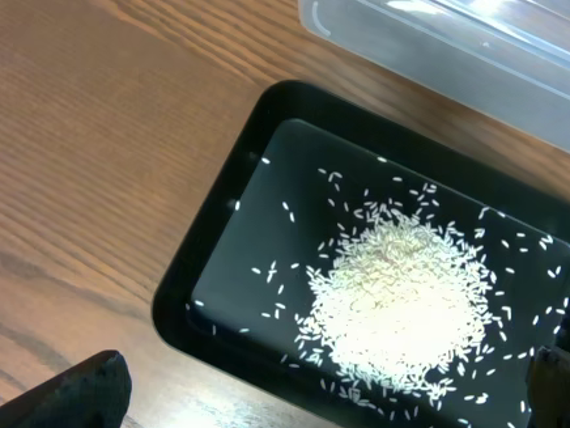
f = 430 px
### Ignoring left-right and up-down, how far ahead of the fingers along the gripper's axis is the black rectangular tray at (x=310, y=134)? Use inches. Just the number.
9.5

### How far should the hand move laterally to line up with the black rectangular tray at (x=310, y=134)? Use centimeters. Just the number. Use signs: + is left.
1.5

